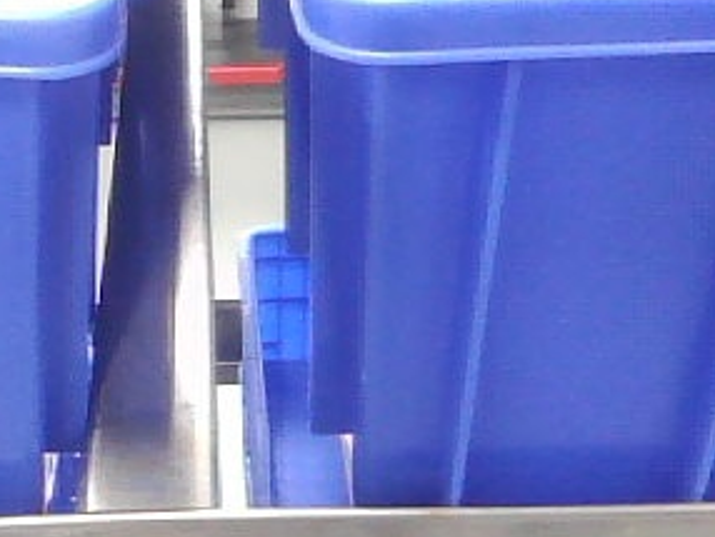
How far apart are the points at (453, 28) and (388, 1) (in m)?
0.015
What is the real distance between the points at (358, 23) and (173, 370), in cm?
16.3
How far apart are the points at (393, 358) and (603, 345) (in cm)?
5.5
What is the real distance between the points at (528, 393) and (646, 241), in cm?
5.2
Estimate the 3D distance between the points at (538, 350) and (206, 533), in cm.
10.2
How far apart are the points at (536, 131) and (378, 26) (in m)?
0.053
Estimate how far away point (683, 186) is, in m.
0.296
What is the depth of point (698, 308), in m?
0.316
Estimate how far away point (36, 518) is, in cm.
33.1
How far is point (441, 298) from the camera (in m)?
0.309
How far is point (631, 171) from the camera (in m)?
0.293
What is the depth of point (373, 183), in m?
0.293
